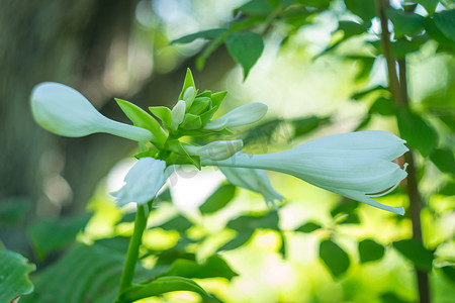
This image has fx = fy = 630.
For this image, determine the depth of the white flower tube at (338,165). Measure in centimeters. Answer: Around 32.3 cm.
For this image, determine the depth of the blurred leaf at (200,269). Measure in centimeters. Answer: Around 37.8 cm.
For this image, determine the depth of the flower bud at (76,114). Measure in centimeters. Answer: Around 30.6 cm.
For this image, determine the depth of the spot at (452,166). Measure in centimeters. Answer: Around 39.8 cm.
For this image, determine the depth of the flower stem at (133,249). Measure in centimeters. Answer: Around 33.6 cm.
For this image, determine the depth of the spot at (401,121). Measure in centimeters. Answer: Around 38.0 cm.
